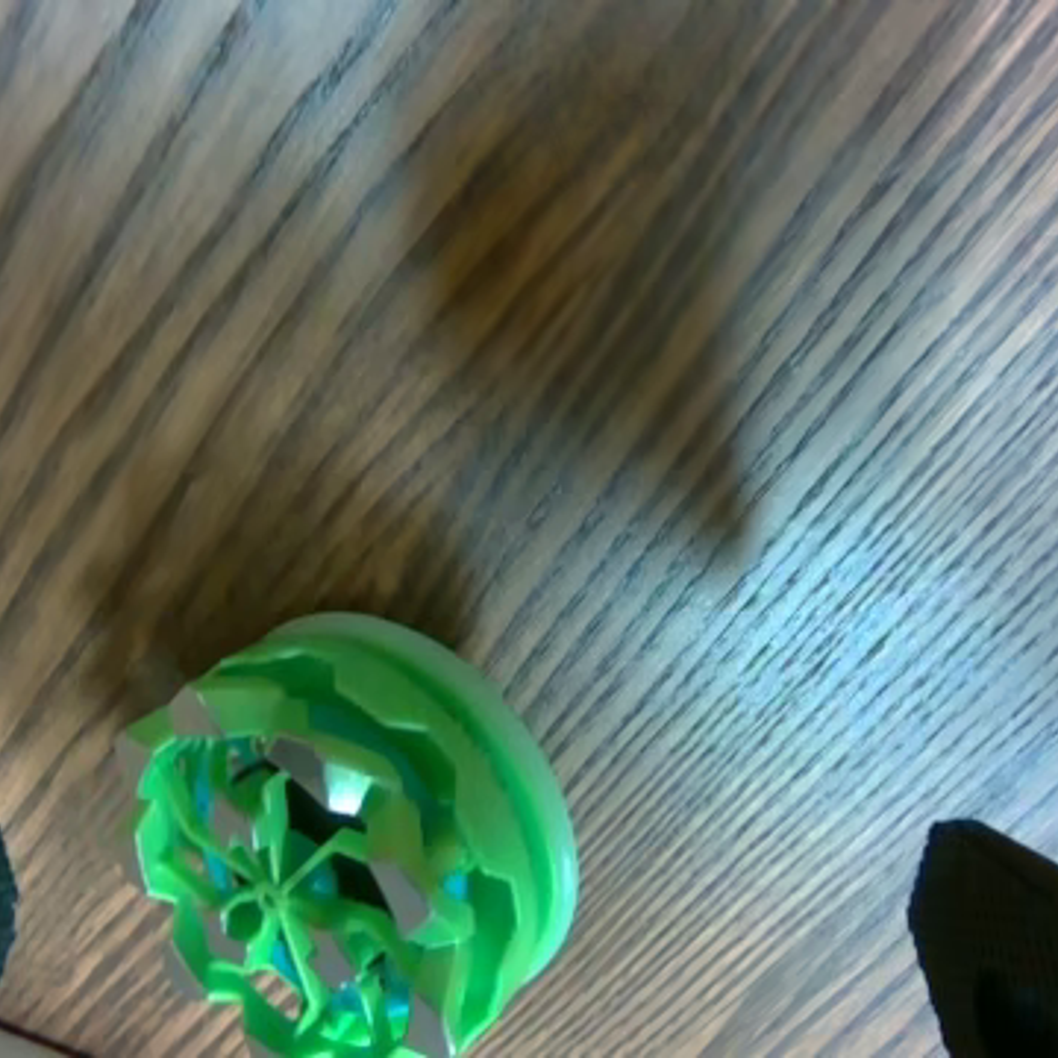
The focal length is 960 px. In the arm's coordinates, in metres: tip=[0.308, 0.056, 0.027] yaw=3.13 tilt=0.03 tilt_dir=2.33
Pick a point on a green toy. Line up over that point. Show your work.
Green toy: pixel (354, 827)
Spot straight below the gripper: (445, 875)
Offset right in the picture ≈ -0.009 m
Offset up in the picture ≈ 0.003 m
Picture right, in the arm's axes = (cos(yaw), sin(yaw)) = (cos(3.13), sin(3.13)) = (-1.000, 0.012)
Picture up, in the arm's axes = (-sin(yaw), cos(yaw)) = (-0.012, -1.000)
Move = offset right × picture right + offset up × picture up = -0.009 × (-1.000, 0.012) + 0.003 × (-0.012, -1.000) = (0.009, -0.003) m
Goal = tip + move = (0.308, 0.056) + (0.009, -0.003) = (0.317, 0.053) m
Distance to move = √(0.009² + (-0.003)²) = 0.009 m
Lined up before moving (within 0.02 m)? 0.009 < 0.02, so yes
